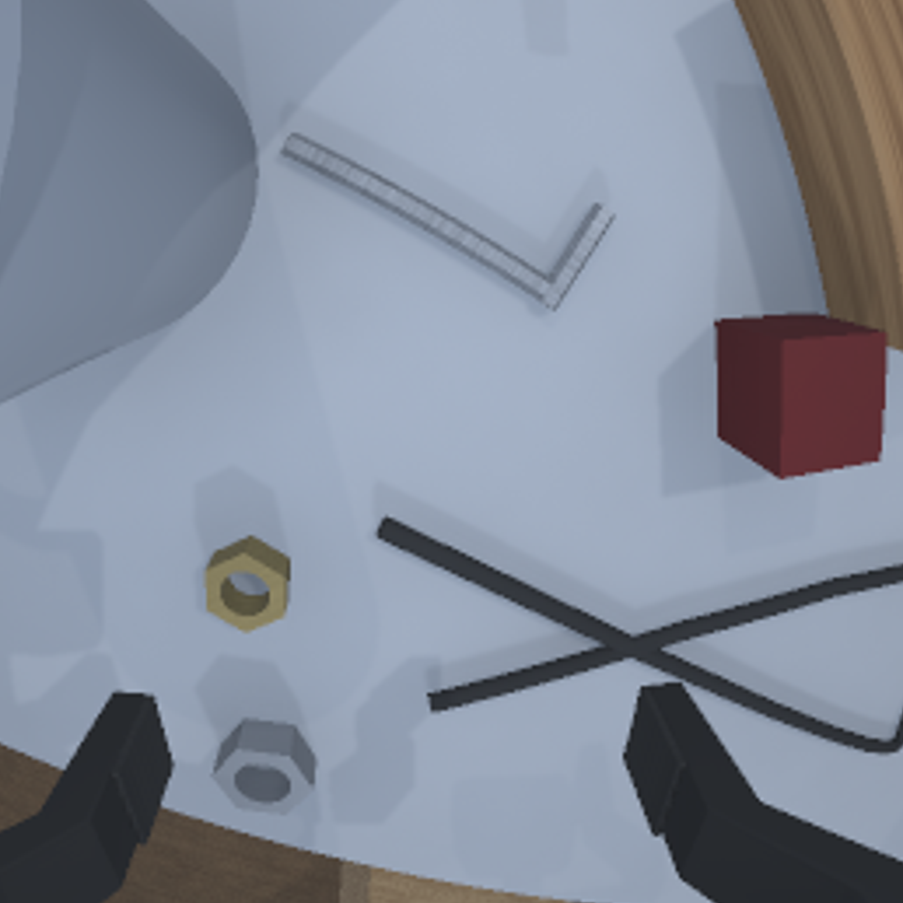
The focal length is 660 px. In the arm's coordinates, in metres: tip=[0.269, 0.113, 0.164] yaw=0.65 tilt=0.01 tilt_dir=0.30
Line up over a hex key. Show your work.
Hex key: at (456, 229)
Going straight down, the gripper lands at: (392, 556)
Error right in the picture ≈ 0.015 m
Error up in the picture ≈ 0.077 m
Picture right, in the arm's axes = (cos(yaw), sin(yaw)) = (cos(0.65), sin(0.65)) = (0.796, 0.605)
Picture up, in the arm's axes = (-sin(yaw), cos(yaw)) = (-0.605, 0.796)
Move = error right × picture right + error up × picture up = 0.015 × (0.796, 0.605) + 0.077 × (-0.605, 0.796) = (-0.035, 0.070) m
Goal = tip + move = (0.269, 0.113) + (-0.035, 0.070) = (0.234, 0.183) m
Length of the move = √((-0.035)² + 0.070²) = 0.078 m
Already lined up (within 0.02 m)? 0.078 ≥ 0.02, so no
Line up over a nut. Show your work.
Nut: at (250, 603)
Going straight down, the gripper lands at: (392, 556)
Error right in the picture ≈ -0.036 m
Error up in the picture ≈ -0.009 m
Picture right, in the arm's axes = (cos(yaw), sin(yaw)) = (cos(0.65), sin(0.65)) = (0.796, 0.605)
Picture up, in the arm's axes = (-sin(yaw), cos(yaw)) = (-0.605, 0.796)
Move = error right × picture right + error up × picture up = -0.036 × (0.796, 0.605) + (-0.009) × (-0.605, 0.796) = (-0.023, -0.029) m
Goal = tip + move = (0.269, 0.113) + (-0.023, -0.029) = (0.246, 0.084) m
Length of the move = √((-0.023)² + (-0.029)²) = 0.037 m
Already lined up (within 0.02 m)? 0.037 ≥ 0.02, so no
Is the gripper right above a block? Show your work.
Block: at (894, 141)
Going straight down, the gripper lands at: (392, 556)
Error right in the picture ≈ 0.101 m
Error up in the picture ≈ 0.105 m
Picture right, in the arm's axes = (cos(yaw), sin(yaw)) = (cos(0.65), sin(0.65)) = (0.796, 0.605)
Picture up, in the arm's axes = (-sin(yaw), cos(yaw)) = (-0.605, 0.796)
Move = error right × picture right + error up × picture up = 0.101 × (0.796, 0.605) + 0.105 × (-0.605, 0.796) = (0.017, 0.145) m
Goal = tip + move = (0.269, 0.113) + (0.017, 0.145) = (0.286, 0.258) m
Length of the move = √(0.017² + 0.145²) = 0.146 m
Lined up (within 0.02 m)? 0.146 ≥ 0.02, so no
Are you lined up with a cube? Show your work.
Cube: at (799, 390)
Going straight down, the gripper lands at: (392, 556)
Error right in the picture ≈ 0.083 m
Error up in the picture ≈ 0.050 m
Picture right, in the arm's axes = (cos(yaw), sin(yaw)) = (cos(0.65), sin(0.65)) = (0.796, 0.605)
Picture up, in the arm's axes = (-sin(yaw), cos(yaw)) = (-0.605, 0.796)
Move = error right × picture right + error up × picture up = 0.083 × (0.796, 0.605) + 0.050 × (-0.605, 0.796) = (0.036, 0.090) m
Goal = tip + move = (0.269, 0.113) + (0.036, 0.090) = (0.305, 0.203) m
Length of the move = √(0.036² + 0.090²) = 0.097 m
Lined up (within 0.02 m)? 0.097 ≥ 0.02, so no
